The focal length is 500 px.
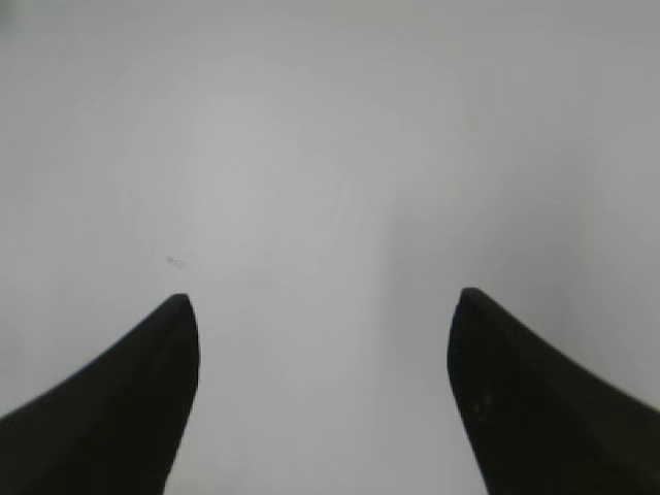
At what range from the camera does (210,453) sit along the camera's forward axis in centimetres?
34.1

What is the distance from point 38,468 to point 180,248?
27.6 centimetres

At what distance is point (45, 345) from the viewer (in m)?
0.339

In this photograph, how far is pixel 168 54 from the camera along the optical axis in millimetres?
310

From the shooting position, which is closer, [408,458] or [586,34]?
[586,34]

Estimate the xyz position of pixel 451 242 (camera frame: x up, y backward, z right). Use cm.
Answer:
(-0.9, -31.5, 7.4)

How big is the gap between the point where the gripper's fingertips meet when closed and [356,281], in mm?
202

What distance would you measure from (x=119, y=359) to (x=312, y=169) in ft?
0.775

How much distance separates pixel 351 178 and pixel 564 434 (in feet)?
0.819

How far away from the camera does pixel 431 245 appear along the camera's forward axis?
1.038ft

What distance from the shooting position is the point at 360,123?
12.18 inches

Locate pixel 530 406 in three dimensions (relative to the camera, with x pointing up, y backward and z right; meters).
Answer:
(-0.029, -0.083, 0.032)

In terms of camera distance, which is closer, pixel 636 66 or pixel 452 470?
pixel 636 66

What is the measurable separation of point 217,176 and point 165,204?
3.8 centimetres

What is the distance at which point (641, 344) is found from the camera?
31.7 centimetres

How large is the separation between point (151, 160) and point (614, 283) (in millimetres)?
296

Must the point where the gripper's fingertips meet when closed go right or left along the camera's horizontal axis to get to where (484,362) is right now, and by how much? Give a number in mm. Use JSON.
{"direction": "right", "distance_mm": 32}

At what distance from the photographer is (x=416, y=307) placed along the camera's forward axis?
0.322m

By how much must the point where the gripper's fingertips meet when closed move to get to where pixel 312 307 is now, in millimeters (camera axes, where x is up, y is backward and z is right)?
(-25, -205, -11)

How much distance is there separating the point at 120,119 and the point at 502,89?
0.234 m

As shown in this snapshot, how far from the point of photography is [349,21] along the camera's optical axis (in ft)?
0.990

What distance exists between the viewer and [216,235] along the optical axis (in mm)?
323

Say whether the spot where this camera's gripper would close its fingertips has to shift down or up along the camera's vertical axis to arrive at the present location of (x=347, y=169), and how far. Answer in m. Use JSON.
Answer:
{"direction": "up", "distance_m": 0.062}

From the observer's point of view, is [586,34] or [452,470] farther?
[452,470]

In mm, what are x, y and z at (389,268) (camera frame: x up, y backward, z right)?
(-25, -320, 36)
